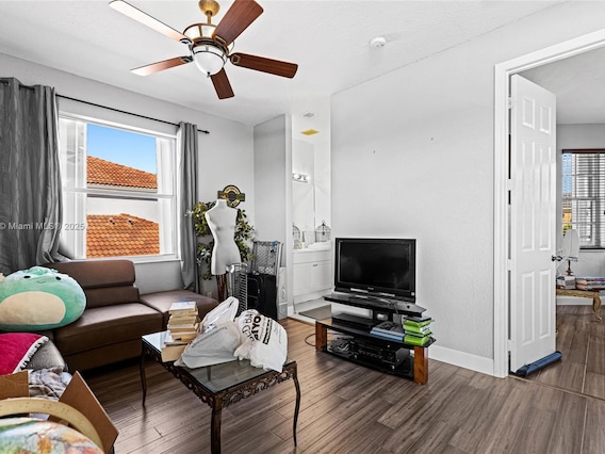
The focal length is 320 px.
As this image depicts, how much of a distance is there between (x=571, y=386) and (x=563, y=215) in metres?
3.61

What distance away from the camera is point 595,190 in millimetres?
4950

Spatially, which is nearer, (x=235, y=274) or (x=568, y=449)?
(x=568, y=449)

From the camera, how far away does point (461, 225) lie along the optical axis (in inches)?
109

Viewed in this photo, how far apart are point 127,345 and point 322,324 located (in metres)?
1.73

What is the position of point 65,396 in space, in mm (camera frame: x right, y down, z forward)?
(-677, 484, 876)

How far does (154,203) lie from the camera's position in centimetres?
384

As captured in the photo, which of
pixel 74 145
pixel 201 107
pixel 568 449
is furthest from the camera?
pixel 201 107

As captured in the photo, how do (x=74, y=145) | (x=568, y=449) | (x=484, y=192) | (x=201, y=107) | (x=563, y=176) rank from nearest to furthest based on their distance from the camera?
(x=568, y=449), (x=484, y=192), (x=74, y=145), (x=201, y=107), (x=563, y=176)

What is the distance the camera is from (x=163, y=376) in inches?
100

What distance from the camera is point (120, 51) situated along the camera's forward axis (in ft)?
8.79

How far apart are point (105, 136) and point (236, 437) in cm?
327

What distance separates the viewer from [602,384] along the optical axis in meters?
2.44

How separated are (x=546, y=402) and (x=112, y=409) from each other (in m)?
2.89

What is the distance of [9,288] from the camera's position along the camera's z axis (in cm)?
219

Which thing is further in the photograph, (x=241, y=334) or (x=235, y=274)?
(x=235, y=274)

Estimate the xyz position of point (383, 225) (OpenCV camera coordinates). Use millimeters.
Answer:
(824, -16, 3283)

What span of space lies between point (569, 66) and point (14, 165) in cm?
511

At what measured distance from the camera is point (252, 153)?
478 centimetres

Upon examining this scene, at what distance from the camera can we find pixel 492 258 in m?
2.59

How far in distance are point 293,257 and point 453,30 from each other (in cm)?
303

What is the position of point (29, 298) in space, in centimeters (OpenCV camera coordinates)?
(-198, 52, 221)

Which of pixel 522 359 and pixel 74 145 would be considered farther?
pixel 74 145
